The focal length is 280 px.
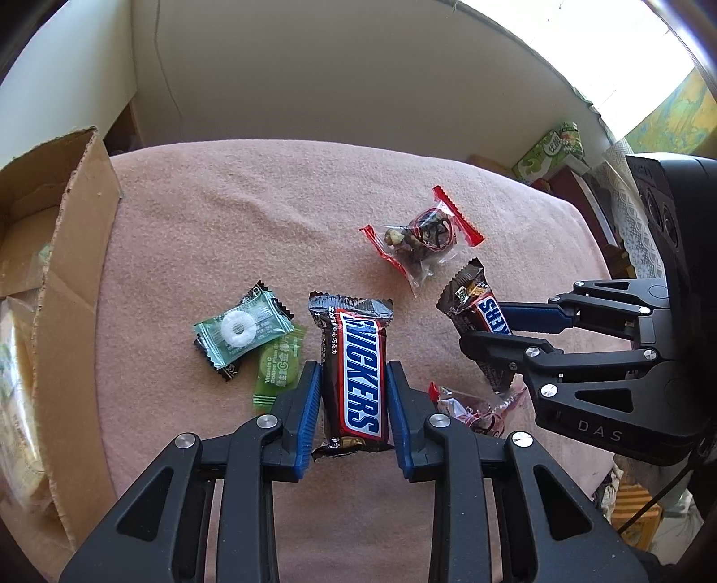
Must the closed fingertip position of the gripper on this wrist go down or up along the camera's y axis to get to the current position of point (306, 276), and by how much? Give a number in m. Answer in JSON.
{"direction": "up", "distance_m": 0.048}

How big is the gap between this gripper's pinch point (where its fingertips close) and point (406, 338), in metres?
0.05

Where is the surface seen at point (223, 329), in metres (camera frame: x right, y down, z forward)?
(-0.063, 0.015, 0.123)

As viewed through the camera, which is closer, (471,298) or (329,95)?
(471,298)

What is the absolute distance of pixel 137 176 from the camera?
0.478ft

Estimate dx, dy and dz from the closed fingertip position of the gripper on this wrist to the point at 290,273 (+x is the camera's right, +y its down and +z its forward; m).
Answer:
(-0.037, -0.049, 0.028)

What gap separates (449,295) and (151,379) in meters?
0.17

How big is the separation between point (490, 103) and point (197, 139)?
0.76 meters

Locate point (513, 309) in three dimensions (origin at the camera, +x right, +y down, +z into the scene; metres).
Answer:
(0.099, 0.007, 0.151)

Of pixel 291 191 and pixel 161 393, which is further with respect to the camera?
pixel 291 191

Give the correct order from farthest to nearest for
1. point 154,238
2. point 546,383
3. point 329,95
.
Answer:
1. point 329,95
2. point 154,238
3. point 546,383

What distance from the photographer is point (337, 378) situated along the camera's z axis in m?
0.10

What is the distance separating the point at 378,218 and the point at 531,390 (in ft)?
0.49

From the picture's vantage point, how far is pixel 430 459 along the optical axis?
6.5cm

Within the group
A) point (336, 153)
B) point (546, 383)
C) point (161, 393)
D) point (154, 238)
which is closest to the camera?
point (546, 383)

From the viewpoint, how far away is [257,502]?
46 millimetres

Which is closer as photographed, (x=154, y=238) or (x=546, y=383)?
(x=546, y=383)

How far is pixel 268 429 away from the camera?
0.07 m

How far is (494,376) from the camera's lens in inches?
5.44

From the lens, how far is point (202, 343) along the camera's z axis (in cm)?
11.8

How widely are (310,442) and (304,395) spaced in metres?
0.02

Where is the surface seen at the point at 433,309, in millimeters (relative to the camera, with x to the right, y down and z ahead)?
(54, 8, 180)

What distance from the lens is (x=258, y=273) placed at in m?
0.15

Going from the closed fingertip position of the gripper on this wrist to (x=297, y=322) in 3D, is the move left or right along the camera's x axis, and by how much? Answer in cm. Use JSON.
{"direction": "left", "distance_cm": 3.0}

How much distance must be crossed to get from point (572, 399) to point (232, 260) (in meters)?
0.18

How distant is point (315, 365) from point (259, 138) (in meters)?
0.65

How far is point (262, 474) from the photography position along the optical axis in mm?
57
